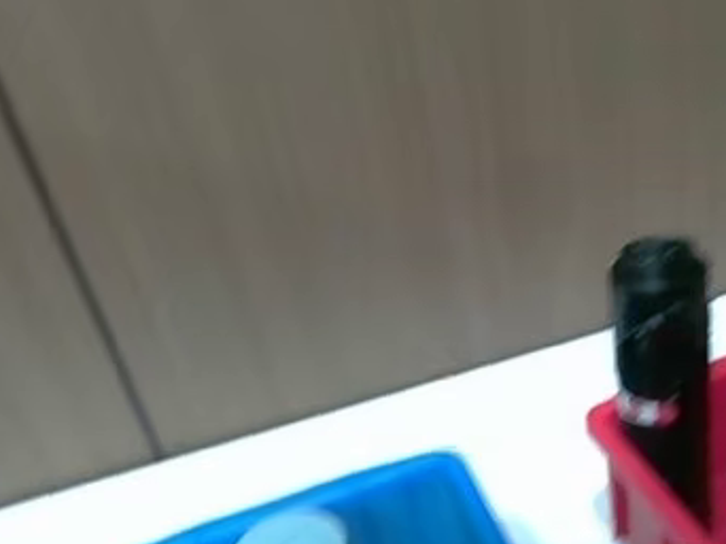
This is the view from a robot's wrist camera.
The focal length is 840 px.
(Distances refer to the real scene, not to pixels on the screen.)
Question: Any idea how far pixel (304, 262) is from pixel (493, 466)?
Answer: Somewhere around 16.7 cm.

Question: From where this photo was taken, how far away is pixel (304, 262)?
Answer: Estimated at 51.6 cm.

Question: Tell me how far into the scene pixel (436, 145) sits, measured from the camera.
Answer: About 50.3 cm.

Question: what depth is pixel (217, 32) at
Answer: Maybe 45.3 cm.

Question: How far away from the viewer does pixel (338, 122) sit?
Answer: It's roughly 48.5 cm from the lens.

Question: Camera-to-pixel (52, 234) range?
Answer: Somewhere near 47.9 cm.

